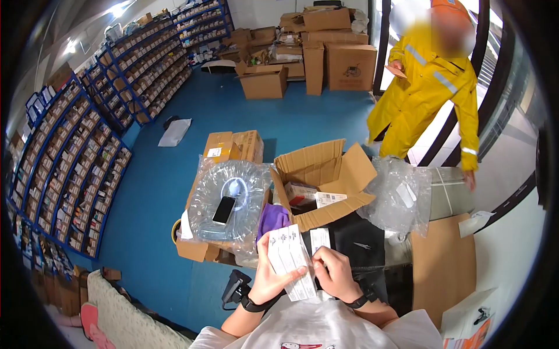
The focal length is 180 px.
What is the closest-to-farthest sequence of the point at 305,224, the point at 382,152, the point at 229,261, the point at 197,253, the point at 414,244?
the point at 305,224
the point at 414,244
the point at 197,253
the point at 229,261
the point at 382,152

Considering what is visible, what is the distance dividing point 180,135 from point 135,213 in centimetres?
123.9

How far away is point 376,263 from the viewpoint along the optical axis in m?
0.58

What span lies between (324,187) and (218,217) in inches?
19.43

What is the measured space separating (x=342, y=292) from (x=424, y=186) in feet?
2.49

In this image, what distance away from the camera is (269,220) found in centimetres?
75.3

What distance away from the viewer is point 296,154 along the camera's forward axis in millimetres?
620

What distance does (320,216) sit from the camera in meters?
0.52

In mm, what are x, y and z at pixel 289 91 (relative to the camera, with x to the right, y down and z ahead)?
(175, -1099, 2507)

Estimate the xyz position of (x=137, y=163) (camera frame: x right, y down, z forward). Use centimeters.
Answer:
(-202.2, -2.3, 199.8)

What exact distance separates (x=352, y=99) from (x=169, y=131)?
2.63 m

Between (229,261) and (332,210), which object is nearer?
(332,210)

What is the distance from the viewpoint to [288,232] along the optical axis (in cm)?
30.4

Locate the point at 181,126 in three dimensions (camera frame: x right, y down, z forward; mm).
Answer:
(-1382, -561, 2262)

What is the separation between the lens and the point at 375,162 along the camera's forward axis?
0.70m

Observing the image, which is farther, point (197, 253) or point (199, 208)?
point (197, 253)

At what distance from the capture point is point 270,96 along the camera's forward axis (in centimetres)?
248.6

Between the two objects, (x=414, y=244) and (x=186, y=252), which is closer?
(x=414, y=244)

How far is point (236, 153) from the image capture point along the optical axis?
1.30m

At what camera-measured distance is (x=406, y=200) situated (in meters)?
0.53

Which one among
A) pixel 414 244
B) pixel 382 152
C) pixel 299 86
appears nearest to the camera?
pixel 414 244

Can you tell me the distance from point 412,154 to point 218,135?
6.785ft

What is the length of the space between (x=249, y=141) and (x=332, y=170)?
85.2 centimetres
